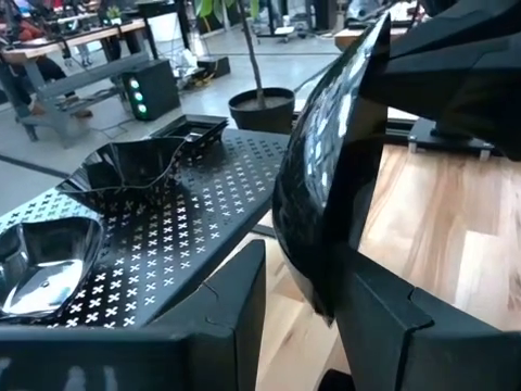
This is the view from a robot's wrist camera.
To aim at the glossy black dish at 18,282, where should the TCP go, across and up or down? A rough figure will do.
6 inches to the left, 3 inches down.

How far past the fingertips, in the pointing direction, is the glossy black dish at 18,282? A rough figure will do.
~3 inches.

